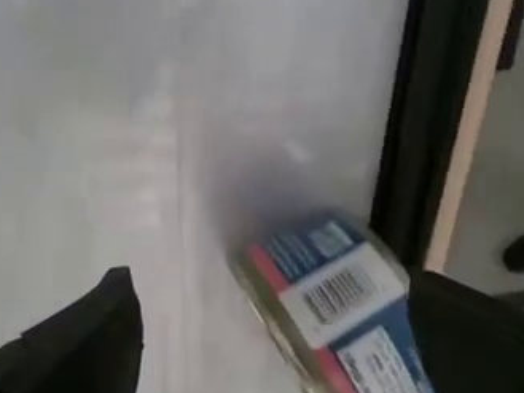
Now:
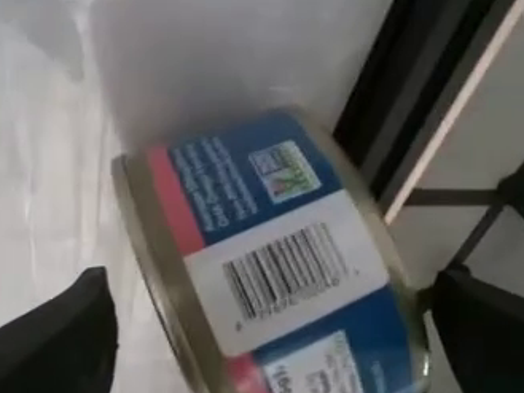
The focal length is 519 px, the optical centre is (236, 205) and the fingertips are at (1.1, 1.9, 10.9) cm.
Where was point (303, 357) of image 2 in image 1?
[360, 345]
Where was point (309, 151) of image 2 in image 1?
[346, 230]
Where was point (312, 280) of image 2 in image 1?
[357, 297]
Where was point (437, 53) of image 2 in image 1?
[422, 158]
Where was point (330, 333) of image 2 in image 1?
[374, 327]
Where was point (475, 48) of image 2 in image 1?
[445, 150]
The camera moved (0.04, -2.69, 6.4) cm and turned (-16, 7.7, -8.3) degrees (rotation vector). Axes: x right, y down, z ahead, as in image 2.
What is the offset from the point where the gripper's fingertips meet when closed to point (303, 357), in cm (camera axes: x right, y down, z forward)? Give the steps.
In image 1: (360, 345)
Lens distortion: small
Without the rotation = (360, 345) rotated by (16, -7.7, 8.3) degrees = (275, 206)
Parallax in y = 206 - 357 = -151 px
Pixels from centre = 206 - 205 = 1 px
Depth = (focal length · move down - pixels from centre · move ahead) / parallax = (519 · (-2.69) - 1 · 6.4) / (-151) = (-1396.11 - 6.4) / (-151) = -1402.51 / (-151) = 9.3 cm
Right of the camera = (x - centre x) · depth / focal length = (303 - 236) · 9.3 / 519 = 1.2 cm
Down from the camera = (y - centre y) · depth / focal length = (357 - 205) · 9.3 / 519 = 2.7 cm
From the fingertips = (right, down, depth) - fingertips = (1.2, 2.7, 9.3) - (1.1, 1.9, 10.9) = (0.1, 0.8, -1.6) cm
Is that point where the fingertips would close? yes
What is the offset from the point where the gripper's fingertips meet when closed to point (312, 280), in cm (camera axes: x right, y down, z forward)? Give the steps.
In image 1: (357, 297)
Lens distortion: small
Without the rotation = (357, 297) rotated by (16, -7.7, 8.3) degrees = (280, 162)
Parallax in y = 162 - 280 = -118 px
Pixels from centre = 162 - 205 = -43 px
Depth = (focal length · move down - pixels from centre · move ahead) / parallax = (519 · (-2.69) - (-43) · 6.4) / (-118) = (-1396.11 - (-275.2)) / (-118) = -1120.91 / (-118) = 9.5 cm
Right of the camera = (x - centre x) · depth / focal length = (312 - 236) · 9.5 / 519 = 1.4 cm
Down from the camera = (y - centre y) · depth / focal length = (280 - 205) · 9.5 / 519 = 1.4 cm
From the fingertips = (right, down, depth) - fingertips = (1.4, 1.4, 9.5) - (1.1, 1.9, 10.9) = (0.3, -0.5, -1.4) cm
Is that point where the fingertips would close? yes
